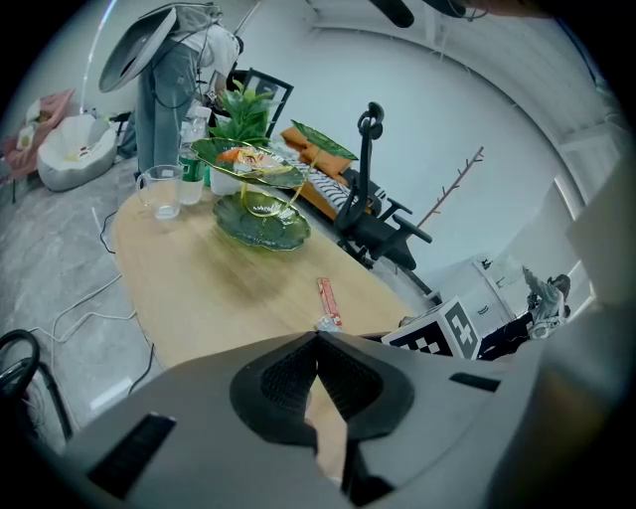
### Does pixel column 234, row 219 sit beyond the 0.2m mark from the camera? (Y/N)
Y

### Does pixel column 335, row 147 sit beyond the 0.5m mark from the camera? (Y/N)
N

### Does pixel column 232, row 315 sit beyond the 0.5m mark from the camera? (Y/N)
N

### Does pixel column 350, row 315 sit beyond the 0.2m mark from the camera? (Y/N)
Y

### Does pixel column 208, row 152 sit beyond the 0.36m mark from the camera? (Y/N)
N

### Does pixel column 234, row 332 sit beyond the 0.079m mark from the camera? (Y/N)
Y

